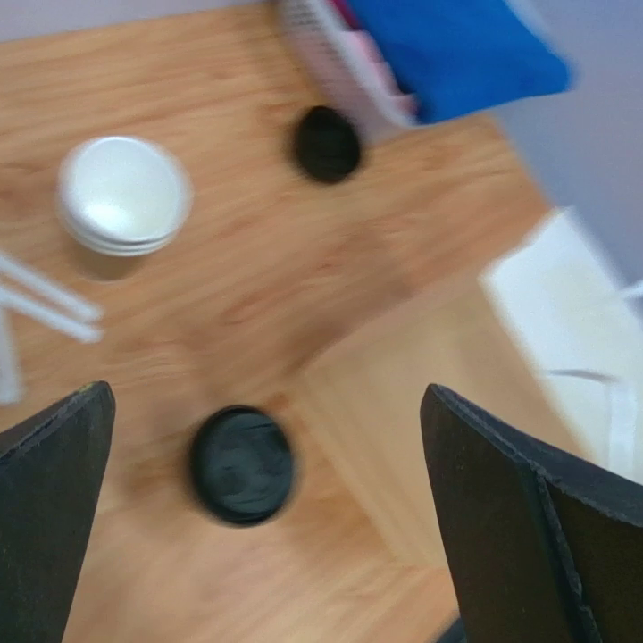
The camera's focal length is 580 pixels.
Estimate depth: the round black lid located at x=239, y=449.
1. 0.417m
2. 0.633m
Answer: 1. 0.417m
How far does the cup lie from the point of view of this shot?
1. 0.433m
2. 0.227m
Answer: 1. 0.433m
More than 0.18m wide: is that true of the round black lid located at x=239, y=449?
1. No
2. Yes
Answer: 1. No
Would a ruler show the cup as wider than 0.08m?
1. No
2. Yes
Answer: 2. Yes
